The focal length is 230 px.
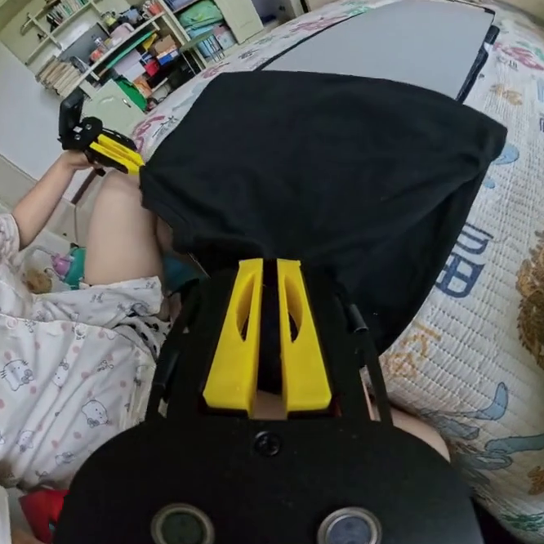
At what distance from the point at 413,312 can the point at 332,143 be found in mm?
233

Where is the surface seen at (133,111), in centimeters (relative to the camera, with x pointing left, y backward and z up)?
(149.4, -182.8, 175.2)

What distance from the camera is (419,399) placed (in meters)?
0.199

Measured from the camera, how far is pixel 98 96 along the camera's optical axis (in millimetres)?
1533

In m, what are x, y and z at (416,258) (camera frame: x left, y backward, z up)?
(-0.157, -0.220, 0.014)

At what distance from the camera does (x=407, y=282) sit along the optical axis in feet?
0.722

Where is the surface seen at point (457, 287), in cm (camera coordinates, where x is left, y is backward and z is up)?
(-19.5, -19.3, -1.7)

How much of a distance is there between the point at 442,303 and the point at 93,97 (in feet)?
10.089

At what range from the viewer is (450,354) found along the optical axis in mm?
180

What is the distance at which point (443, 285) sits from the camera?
0.201m

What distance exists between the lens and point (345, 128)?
272mm

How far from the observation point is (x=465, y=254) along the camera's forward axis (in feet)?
0.656

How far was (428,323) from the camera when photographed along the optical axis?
19.9cm

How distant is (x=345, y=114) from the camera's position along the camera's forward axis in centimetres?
27.5
